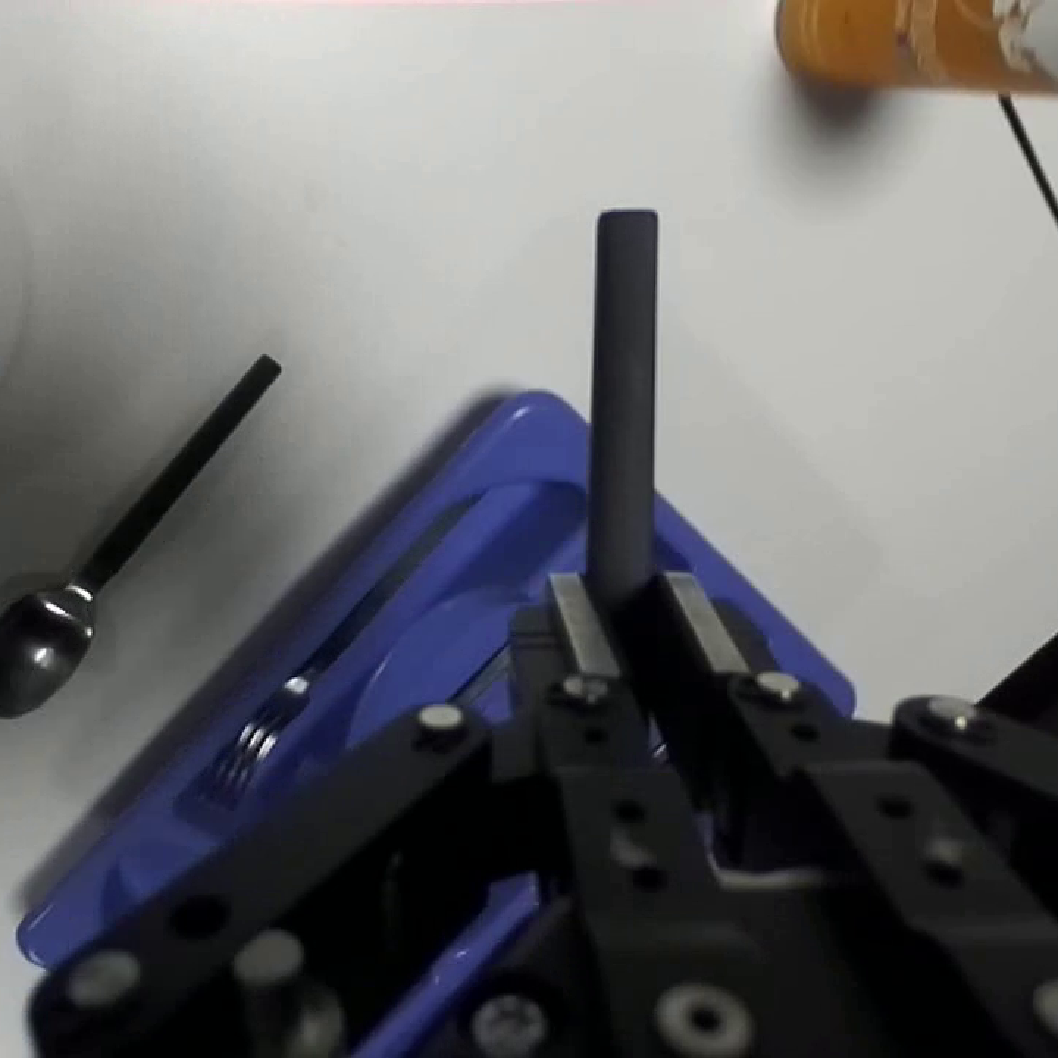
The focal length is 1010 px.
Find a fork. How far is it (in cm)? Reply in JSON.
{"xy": [623, 397], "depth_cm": 16.1}
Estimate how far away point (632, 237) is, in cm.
15.9
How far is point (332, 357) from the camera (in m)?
0.42
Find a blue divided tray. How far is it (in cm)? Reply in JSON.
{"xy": [541, 423], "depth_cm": 41.2}
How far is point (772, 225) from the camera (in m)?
0.46
